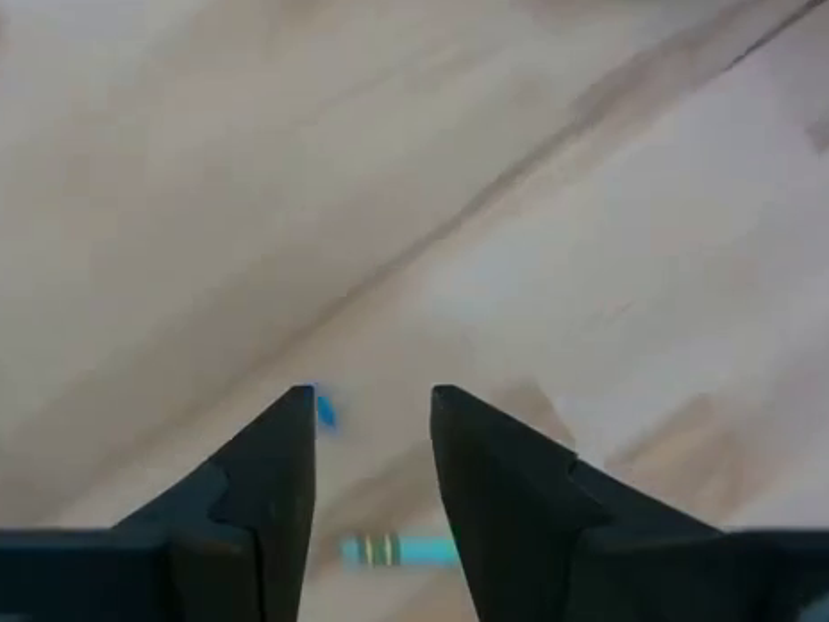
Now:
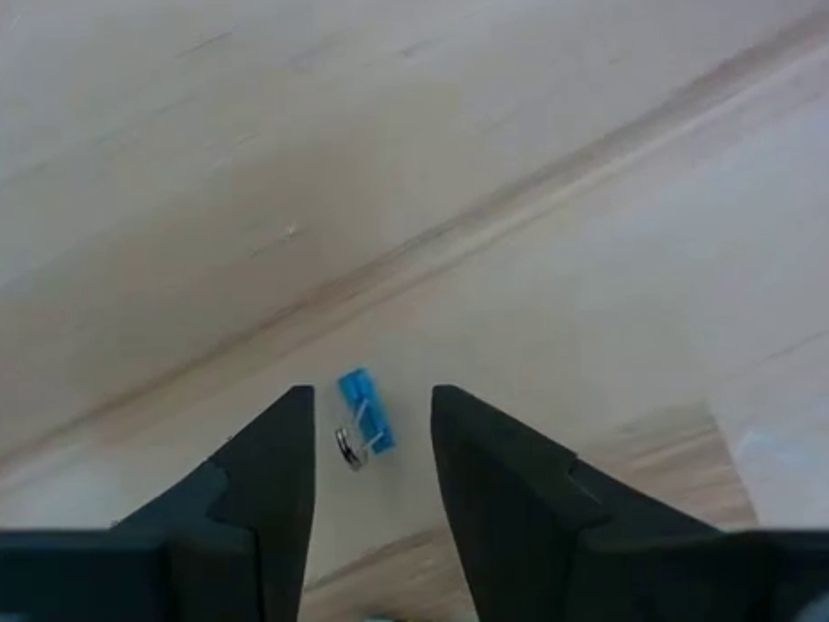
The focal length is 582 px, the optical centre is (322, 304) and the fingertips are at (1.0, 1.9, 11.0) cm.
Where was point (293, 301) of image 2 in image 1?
[277, 340]
